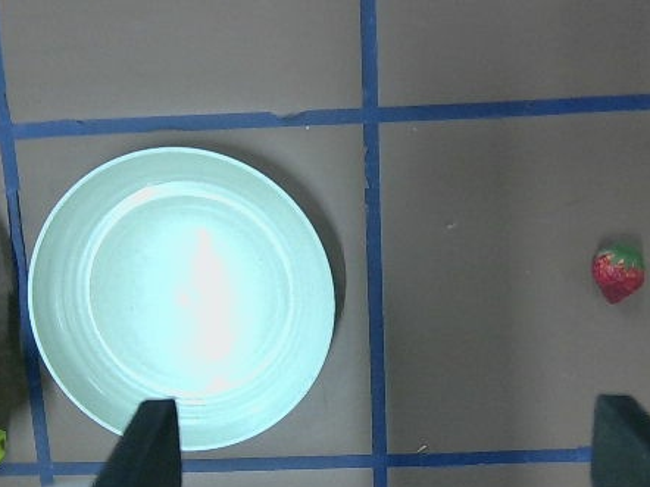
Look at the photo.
How far in front of the tool tip does the plate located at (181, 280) sit along the tool axis, ignoring sideways offset? Reply in plain English.
About 29.0 cm, forward only.
How far left or right should I steer the arm to line up with the plate? Reply in plain English.
Around 12.0 cm to the left.
